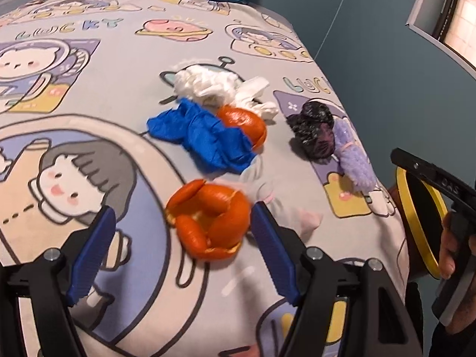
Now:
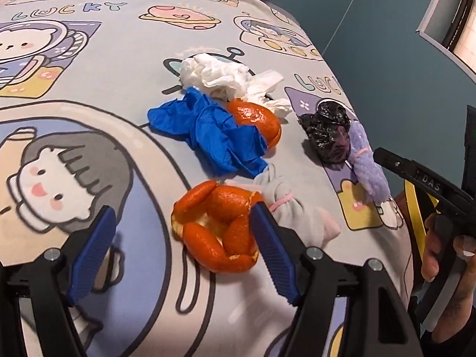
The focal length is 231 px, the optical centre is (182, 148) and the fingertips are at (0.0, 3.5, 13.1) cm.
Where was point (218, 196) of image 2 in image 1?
[205, 194]
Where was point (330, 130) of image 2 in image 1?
[313, 128]
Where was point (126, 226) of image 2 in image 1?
[132, 216]
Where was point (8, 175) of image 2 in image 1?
[28, 179]
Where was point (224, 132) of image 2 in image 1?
[213, 135]
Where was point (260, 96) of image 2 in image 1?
[247, 101]
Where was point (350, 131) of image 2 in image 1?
[334, 127]
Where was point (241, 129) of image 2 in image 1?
[228, 132]
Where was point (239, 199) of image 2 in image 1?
[224, 195]
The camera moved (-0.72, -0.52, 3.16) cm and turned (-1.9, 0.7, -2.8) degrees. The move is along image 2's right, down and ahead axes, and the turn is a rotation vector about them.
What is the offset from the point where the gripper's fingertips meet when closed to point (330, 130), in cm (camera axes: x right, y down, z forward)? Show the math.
In image 1: (313, 128)
Lens distortion: too large to triangulate
Depth ~ 22.2 cm
Right of the camera ~ 16.8 cm
Down from the camera ~ -2.0 cm
Offset = (right, down, depth) - fingertips = (16.8, -2.0, 22.2) - (0.0, 3.5, 13.1) = (16.8, -5.5, 9.1) cm
Would the fingertips close on that exact spot? no
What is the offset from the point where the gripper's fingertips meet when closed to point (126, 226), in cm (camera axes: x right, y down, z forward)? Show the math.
In image 1: (132, 216)
Lens distortion: small
With the camera's turn undone = (132, 216) rotated by (1.9, -0.7, 2.8) degrees = (126, 205)
Shift in y = 205 - 226 = -21 px
Pixels from centre = 205 - 148 = 57 px
Depth = (focal length * move down - pixels from centre * move ahead) / shift = (231 * (-0.52) - 57 * 3.16) / (-21) = (-120.12 - 180.12) / (-21) = -300.24 / (-21) = 14.3 cm
Right of the camera ~ -3.7 cm
Down from the camera ~ 5.1 cm
Offset = (right, down, depth) - fingertips = (-3.7, 5.1, 14.3) - (0.0, 3.5, 13.1) = (-3.7, 1.6, 1.2) cm
Would the fingertips close on that exact spot? no
